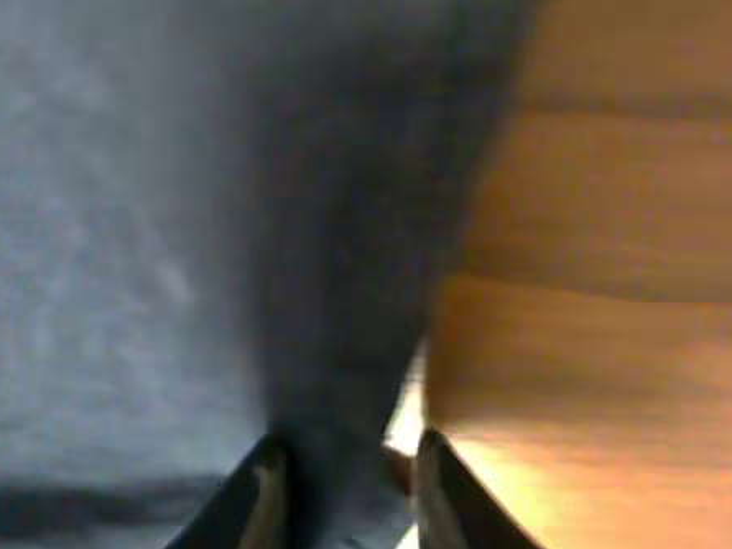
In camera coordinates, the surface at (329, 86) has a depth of 8.4 centimeters.
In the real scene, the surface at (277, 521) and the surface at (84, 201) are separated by 6.3 centimeters, point to point.
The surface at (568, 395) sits 9.8 centimeters from the camera.
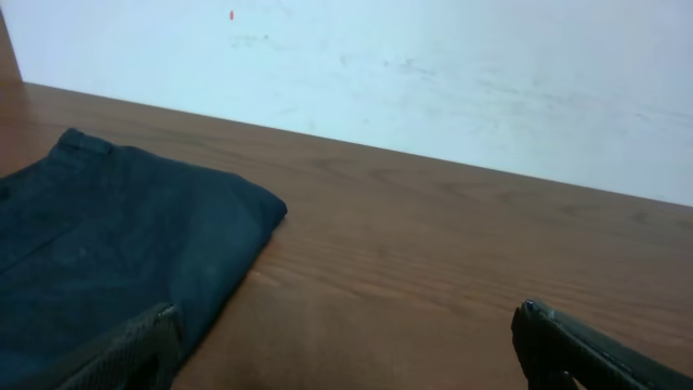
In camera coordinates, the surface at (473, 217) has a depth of 48.0 centimeters.
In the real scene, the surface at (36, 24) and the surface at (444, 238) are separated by 69.0 centimeters, point to point.
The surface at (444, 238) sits 42.4 centimeters from the camera.
